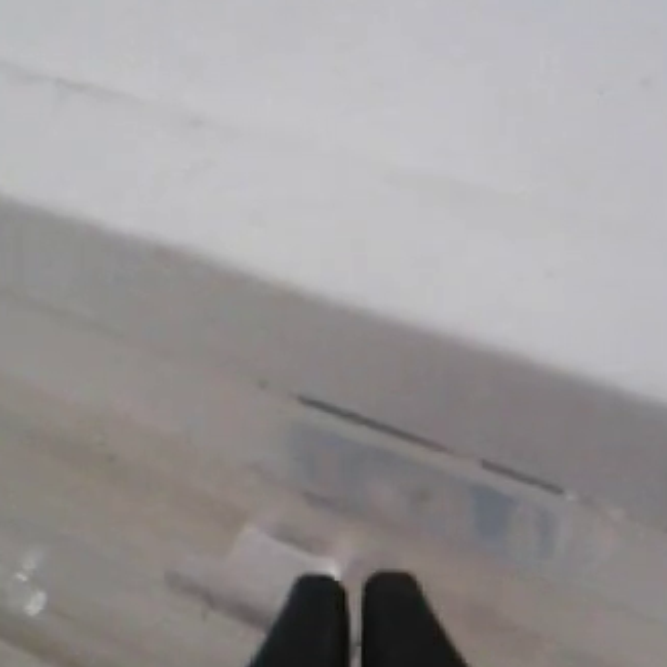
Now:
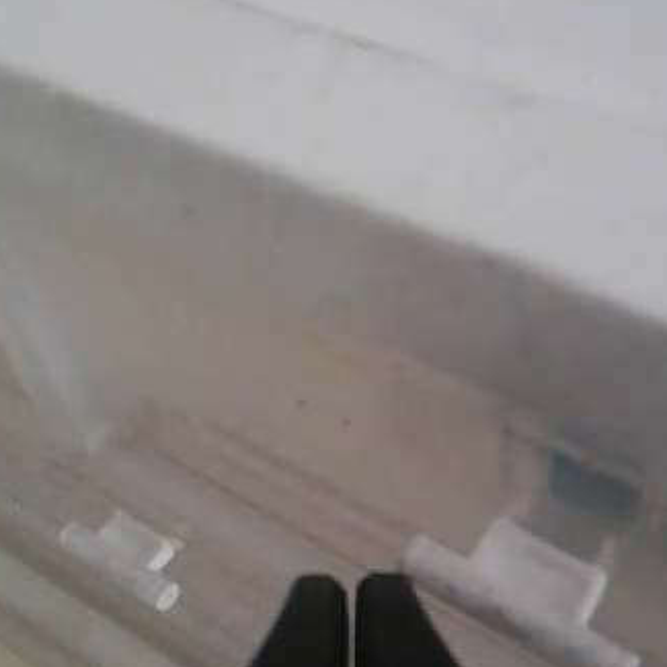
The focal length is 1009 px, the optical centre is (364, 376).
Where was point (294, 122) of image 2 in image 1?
[15, 154]
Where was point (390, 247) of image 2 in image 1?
[95, 248]
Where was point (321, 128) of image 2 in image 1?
[36, 157]
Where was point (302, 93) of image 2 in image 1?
[23, 130]
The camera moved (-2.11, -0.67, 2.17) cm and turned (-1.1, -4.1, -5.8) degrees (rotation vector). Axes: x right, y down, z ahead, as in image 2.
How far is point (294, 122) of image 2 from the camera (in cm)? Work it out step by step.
Match in image 1: (15, 154)
Lens distortion: small
Without the rotation = (15, 154) rotated by (1.1, 4.1, 5.8) degrees = (117, 108)
Disparity in x = 117 - 294 = -177 px
Pixels from centre = 117 - 364 = -247 px
Depth = (focal length * move right - pixels from centre * move ahead) / disparity = (1009 * (-2.11) - (-247) * 2.17) / (-177) = (-2128.99 - (-535.99)) / (-177) = -1593 / (-177) = 9.0 cm
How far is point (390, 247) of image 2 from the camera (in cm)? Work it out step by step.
Match in image 1: (95, 248)
Lens distortion: small
Without the rotation = (95, 248) rotated by (1.1, 4.1, 5.8) degrees = (185, 208)
Disparity in x = 185 - 390 = -205 px
Pixels from centre = 185 - 364 = -179 px
Depth = (focal length * move right - pixels from centre * move ahead) / disparity = (1009 * (-2.11) - (-179) * 2.17) / (-205) = (-2128.99 - (-388.43)) / (-205) = -1740.56 / (-205) = 8.5 cm
